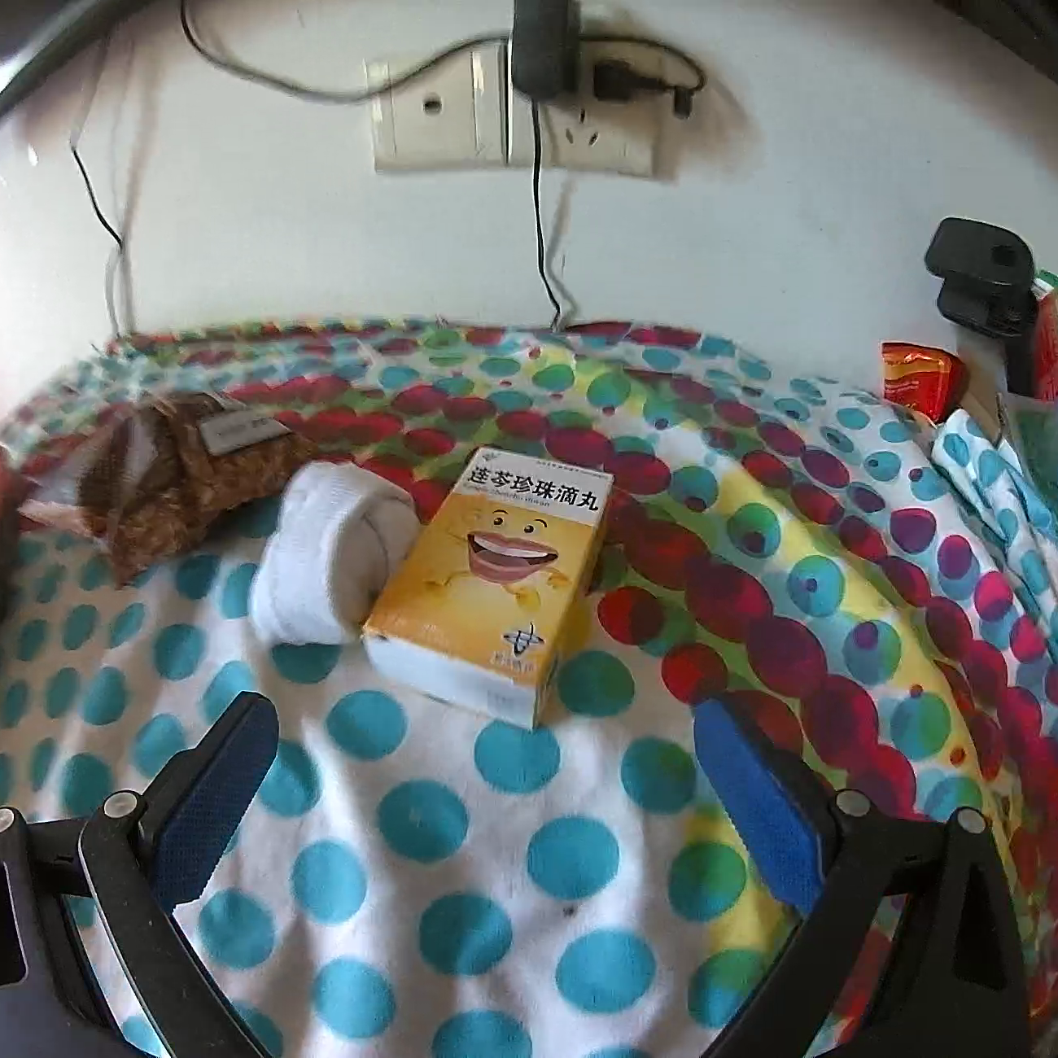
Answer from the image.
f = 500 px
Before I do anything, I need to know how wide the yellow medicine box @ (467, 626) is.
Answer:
around 5.0 centimeters
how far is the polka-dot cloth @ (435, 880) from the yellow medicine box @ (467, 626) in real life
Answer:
around 7.0 centimeters
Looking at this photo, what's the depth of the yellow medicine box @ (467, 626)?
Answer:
around 13.0 centimeters
